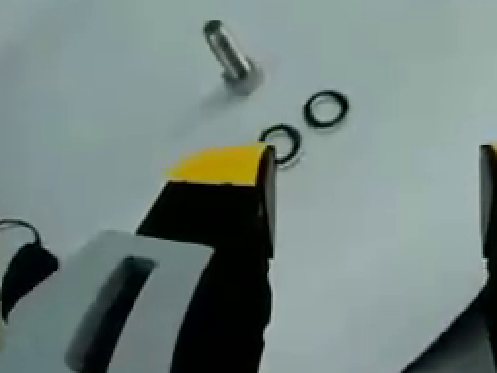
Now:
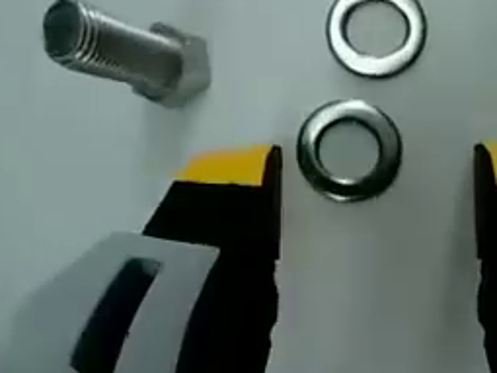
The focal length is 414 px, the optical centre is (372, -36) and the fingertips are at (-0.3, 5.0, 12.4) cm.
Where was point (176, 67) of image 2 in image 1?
[243, 76]
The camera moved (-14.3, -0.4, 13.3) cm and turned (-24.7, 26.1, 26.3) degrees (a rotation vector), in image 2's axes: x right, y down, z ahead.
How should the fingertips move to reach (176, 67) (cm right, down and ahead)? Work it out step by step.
Same point in image 1: (243, 76)
Lens distortion: too large to triangulate
Estimated depth: about 13.1 cm
Right of the camera: about -6.9 cm
Down from the camera: about 3.6 cm
Offset = (right, down, depth) - fingertips = (-6.9, 3.6, 13.1) - (-0.3, 5.0, 12.4) = (-6.6, -1.4, 0.7) cm
Is that point where the fingertips would close? no
